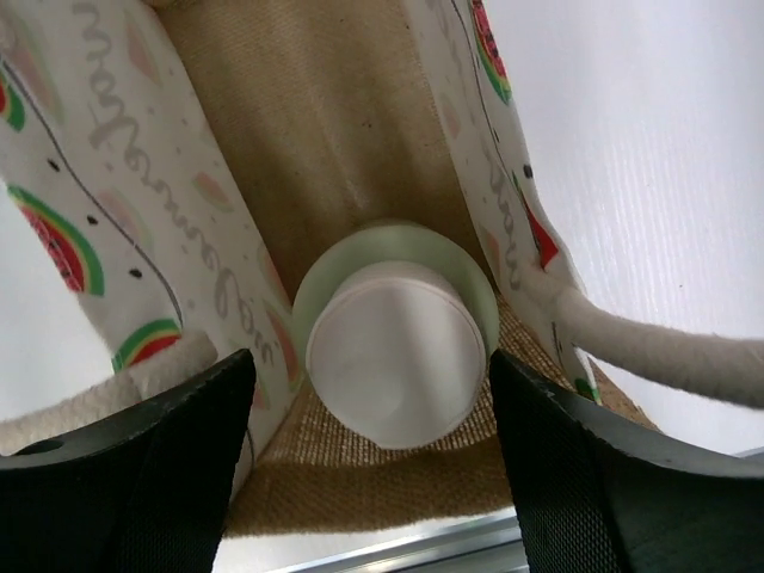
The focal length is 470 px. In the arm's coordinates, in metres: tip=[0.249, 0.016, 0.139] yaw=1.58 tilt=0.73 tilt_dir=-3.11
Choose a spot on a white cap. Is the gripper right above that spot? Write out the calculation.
White cap: pixel (394, 351)
Going straight down, the gripper lands at: (370, 353)
Offset right in the image ≈ 0.006 m
Offset up in the image ≈ 0.010 m
Image right, in the arm's axes = (cos(yaw), sin(yaw)) = (cos(1.58), sin(1.58)) = (-0.009, 1.000)
Image up, in the arm's axes = (-sin(yaw), cos(yaw)) = (-1.000, -0.009)
Move = offset right · image right + offset up · image up = 0.006 · (-0.009, 1.000) + 0.010 · (-1.000, -0.009) = (-0.010, 0.006) m
Target = tip + move = (0.249, 0.016) + (-0.010, 0.006) = (0.239, 0.022) m
Distance to move = √((-0.010)² + 0.006²) = 0.012 m
Lined up (within 0.02 m)? 0.012 < 0.02, so yes
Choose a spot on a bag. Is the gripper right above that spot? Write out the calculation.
Bag: pixel (309, 108)
Going straight down, the gripper lands at: (370, 353)
Offset right in the image ≈ -0.036 m
Offset up in the image ≈ 0.101 m
Image right, in the arm's axes = (cos(yaw), sin(yaw)) = (cos(1.58), sin(1.58)) = (-0.009, 1.000)
Image up, in the arm's axes = (-sin(yaw), cos(yaw)) = (-1.000, -0.009)
Move = offset right · image right + offset up · image up = -0.036 · (-0.009, 1.000) + 0.101 · (-1.000, -0.009) = (-0.101, -0.037) m
Target = tip + move = (0.249, 0.016) + (-0.101, -0.037) = (0.148, -0.021) m
Distance to move = √((-0.101)² + (-0.037)²) = 0.108 m
Lined up (within 0.02 m)? 0.108 ≥ 0.02, so no
